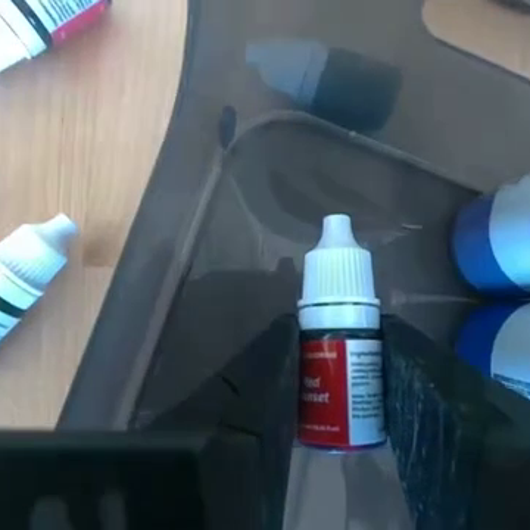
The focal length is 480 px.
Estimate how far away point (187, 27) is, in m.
0.147
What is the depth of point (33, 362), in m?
0.130
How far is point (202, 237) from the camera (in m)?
0.141
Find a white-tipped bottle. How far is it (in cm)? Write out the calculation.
Pixel: (340, 306)
Edge pixels: (302, 332), (379, 332)
Size in the image = 379 - 302 = 77 px
Real size ~ 1.5 cm
Distance = focal length * real size / size in the image = 480 * 1.5 / 77 = 9.4 cm
